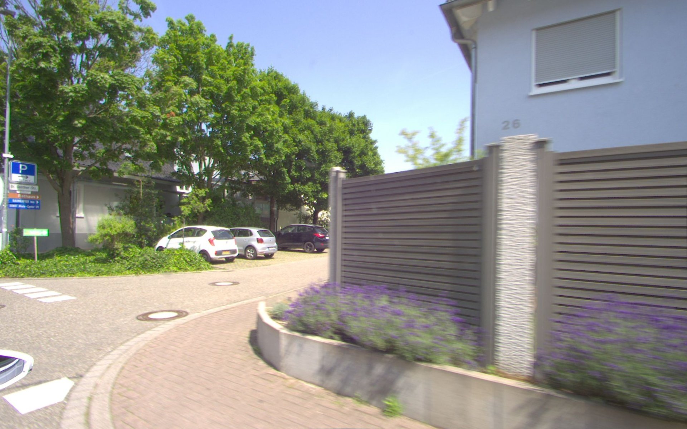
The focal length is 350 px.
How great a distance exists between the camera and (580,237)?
2669mm

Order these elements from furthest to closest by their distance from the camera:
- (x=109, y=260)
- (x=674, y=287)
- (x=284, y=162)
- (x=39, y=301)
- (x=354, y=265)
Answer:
(x=284, y=162) > (x=109, y=260) > (x=39, y=301) > (x=354, y=265) > (x=674, y=287)

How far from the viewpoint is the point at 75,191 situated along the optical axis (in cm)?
1533

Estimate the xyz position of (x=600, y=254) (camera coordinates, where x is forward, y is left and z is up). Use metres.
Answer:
(2.59, -1.90, -0.24)

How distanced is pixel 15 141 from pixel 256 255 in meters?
9.36

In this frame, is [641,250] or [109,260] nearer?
[641,250]

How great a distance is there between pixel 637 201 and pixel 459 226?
4.22ft

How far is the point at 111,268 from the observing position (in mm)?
10640

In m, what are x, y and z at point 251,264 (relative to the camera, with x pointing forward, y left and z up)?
(14.47, 3.82, -1.73)

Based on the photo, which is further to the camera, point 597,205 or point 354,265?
point 354,265

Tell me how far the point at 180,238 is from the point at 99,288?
21.2 ft

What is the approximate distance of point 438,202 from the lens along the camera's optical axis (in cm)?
342

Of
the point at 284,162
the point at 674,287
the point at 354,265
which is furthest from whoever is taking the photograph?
the point at 284,162

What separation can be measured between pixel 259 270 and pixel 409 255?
969 cm

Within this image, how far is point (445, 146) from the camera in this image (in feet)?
14.1

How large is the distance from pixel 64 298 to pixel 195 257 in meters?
5.16

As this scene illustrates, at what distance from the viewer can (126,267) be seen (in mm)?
10880

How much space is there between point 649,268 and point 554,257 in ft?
1.87

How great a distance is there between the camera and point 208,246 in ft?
45.5

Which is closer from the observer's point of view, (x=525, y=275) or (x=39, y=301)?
(x=525, y=275)

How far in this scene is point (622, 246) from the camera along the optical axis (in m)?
2.52

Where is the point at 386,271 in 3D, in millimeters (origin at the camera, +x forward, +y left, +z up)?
(3871, -465, -535)

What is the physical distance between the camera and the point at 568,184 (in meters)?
2.73
